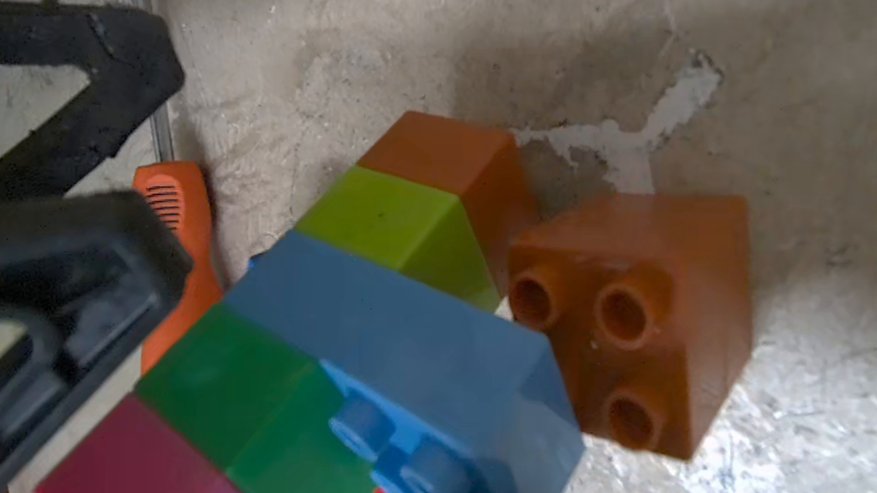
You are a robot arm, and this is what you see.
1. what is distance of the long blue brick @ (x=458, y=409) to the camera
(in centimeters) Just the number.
8.8
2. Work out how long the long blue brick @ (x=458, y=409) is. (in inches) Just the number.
2.6
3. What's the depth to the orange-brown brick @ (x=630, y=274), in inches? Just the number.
3.6
